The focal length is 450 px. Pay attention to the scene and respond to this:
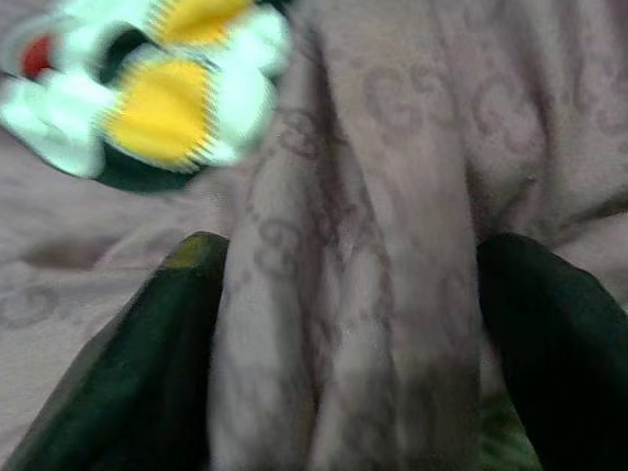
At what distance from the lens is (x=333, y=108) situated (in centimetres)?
8.7

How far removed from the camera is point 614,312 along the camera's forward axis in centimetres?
6.4

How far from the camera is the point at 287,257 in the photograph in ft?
0.246

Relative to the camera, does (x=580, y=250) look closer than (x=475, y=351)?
No

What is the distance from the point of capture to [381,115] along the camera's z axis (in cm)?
7.6

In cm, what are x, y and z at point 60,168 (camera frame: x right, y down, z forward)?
(-6.9, -1.8, 12.2)

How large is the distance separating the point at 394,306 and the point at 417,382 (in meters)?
0.012

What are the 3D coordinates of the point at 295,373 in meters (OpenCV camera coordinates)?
(-0.003, 0.021, 0.069)

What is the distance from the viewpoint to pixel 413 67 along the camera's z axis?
7.9cm

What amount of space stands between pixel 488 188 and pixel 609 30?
0.148 ft

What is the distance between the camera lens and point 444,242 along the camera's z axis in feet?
0.239

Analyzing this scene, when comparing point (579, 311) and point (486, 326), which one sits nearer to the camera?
point (579, 311)

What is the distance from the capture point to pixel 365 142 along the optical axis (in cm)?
7.6

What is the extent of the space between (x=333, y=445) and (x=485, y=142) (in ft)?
0.210

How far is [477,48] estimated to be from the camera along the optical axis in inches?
3.77

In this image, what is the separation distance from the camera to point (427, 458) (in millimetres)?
68

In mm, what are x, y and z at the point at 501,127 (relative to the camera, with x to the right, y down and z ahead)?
(39, -22, 91)

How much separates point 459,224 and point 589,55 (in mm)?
56

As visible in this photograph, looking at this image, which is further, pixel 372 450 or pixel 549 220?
pixel 549 220

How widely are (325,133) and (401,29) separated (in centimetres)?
2.4
